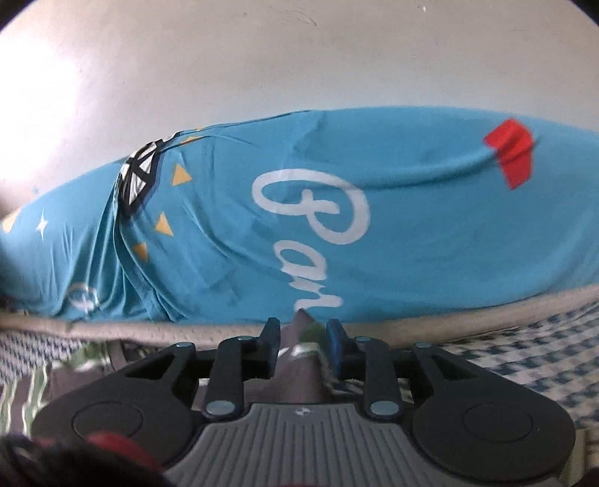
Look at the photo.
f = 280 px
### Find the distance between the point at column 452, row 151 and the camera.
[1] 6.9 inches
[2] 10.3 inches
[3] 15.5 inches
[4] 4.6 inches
[1] 6.9 inches

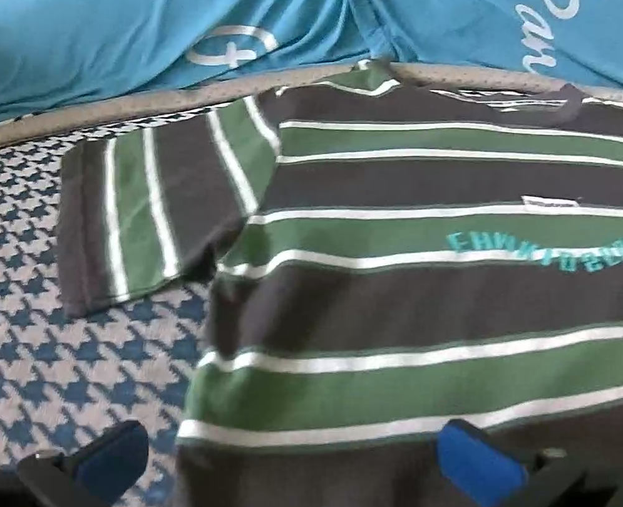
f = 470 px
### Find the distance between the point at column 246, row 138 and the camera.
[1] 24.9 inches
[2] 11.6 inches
[2] 11.6 inches

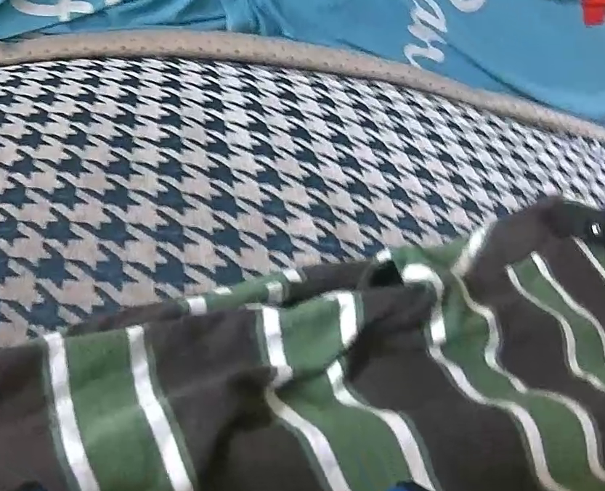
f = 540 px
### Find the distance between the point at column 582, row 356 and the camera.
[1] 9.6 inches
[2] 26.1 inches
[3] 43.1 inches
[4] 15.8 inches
[1] 9.6 inches

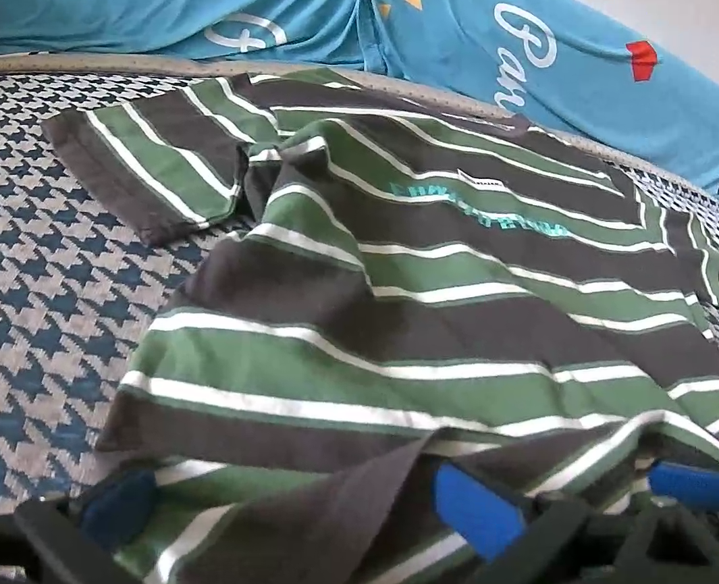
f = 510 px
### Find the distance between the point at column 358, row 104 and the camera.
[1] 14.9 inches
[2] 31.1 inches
[1] 14.9 inches

